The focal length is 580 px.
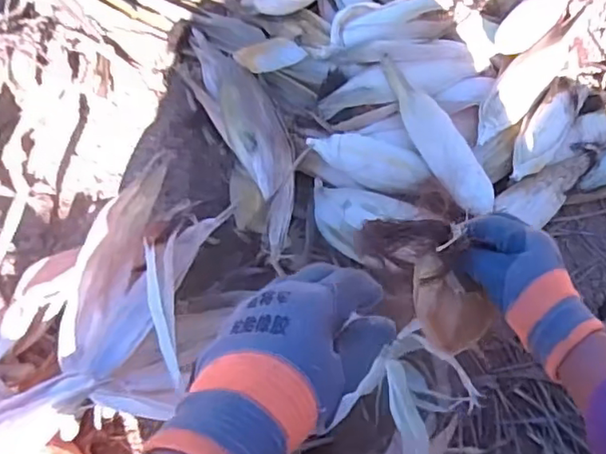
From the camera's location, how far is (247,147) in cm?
73.5

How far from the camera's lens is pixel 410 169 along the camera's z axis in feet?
2.33

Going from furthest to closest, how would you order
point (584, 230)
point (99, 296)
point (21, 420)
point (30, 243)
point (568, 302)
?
point (30, 243)
point (584, 230)
point (99, 296)
point (21, 420)
point (568, 302)

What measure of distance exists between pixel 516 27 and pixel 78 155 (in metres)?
0.62

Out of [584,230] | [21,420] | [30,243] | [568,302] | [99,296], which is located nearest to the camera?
[568,302]

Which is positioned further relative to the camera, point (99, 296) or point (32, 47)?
point (32, 47)

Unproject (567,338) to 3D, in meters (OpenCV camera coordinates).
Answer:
(0.191, 0.082, 0.396)

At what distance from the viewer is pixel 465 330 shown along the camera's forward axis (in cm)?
53.5

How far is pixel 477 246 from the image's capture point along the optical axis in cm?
44.9

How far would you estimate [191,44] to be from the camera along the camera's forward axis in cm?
82.6

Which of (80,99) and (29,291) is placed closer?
(29,291)

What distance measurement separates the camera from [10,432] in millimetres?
583

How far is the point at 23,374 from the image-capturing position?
699 mm

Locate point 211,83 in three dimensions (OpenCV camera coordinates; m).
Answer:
(-0.109, -0.185, 0.779)

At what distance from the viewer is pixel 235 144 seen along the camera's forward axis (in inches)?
29.37

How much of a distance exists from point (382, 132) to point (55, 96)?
0.46m

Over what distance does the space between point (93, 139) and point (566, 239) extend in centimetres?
64.4

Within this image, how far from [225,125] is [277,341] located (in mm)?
488

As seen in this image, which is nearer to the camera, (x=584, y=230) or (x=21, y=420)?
(x=21, y=420)

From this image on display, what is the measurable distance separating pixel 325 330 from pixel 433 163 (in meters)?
0.43

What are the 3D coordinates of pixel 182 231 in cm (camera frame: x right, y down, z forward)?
(-11.8, 0.3, 66.1)

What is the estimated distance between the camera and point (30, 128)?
91.1 cm

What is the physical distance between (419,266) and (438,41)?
0.44m
